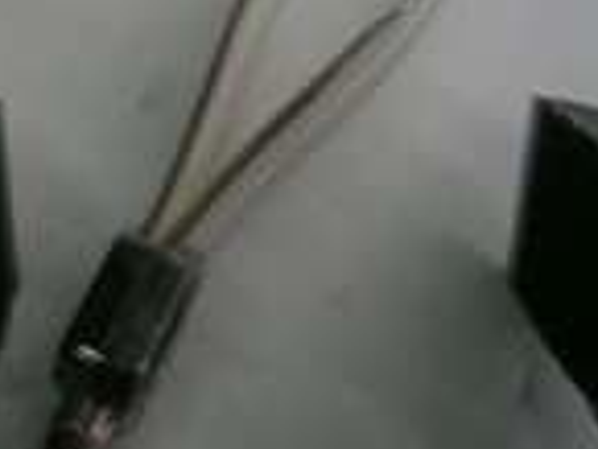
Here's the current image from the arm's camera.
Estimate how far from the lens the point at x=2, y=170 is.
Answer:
The depth at the point at x=2, y=170 is 3.0 inches.
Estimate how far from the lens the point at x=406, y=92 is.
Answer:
The depth at the point at x=406, y=92 is 4.6 inches.
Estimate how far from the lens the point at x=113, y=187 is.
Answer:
The depth at the point at x=113, y=187 is 4.1 inches.
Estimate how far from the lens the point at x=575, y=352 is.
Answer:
The depth at the point at x=575, y=352 is 3.0 inches.
